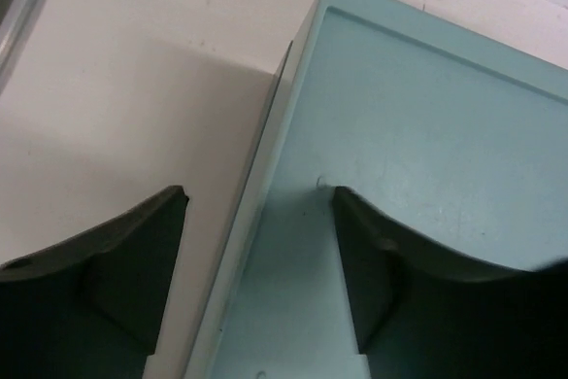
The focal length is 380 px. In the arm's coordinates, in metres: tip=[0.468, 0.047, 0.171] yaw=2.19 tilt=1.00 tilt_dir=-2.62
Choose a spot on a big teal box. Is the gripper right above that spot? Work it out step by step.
Big teal box: at (456, 130)
Spot straight below the gripper: (264, 194)
Offset right in the image ≈ 0.083 m
Offset up in the image ≈ 0.027 m
Image right, in the arm's axes = (cos(yaw), sin(yaw)) = (cos(2.19), sin(2.19)) = (-0.580, 0.814)
Image up, in the arm's axes = (-sin(yaw), cos(yaw)) = (-0.814, -0.580)
Move = offset right × image right + offset up × image up = 0.083 × (-0.580, 0.814) + 0.027 × (-0.814, -0.580) = (-0.070, 0.052) m
Goal = tip + move = (0.468, 0.047) + (-0.070, 0.052) = (0.398, 0.099) m
Distance to move = √((-0.070)² + 0.052²) = 0.087 m
Lined up (within 0.02 m)? 0.087 ≥ 0.02, so no
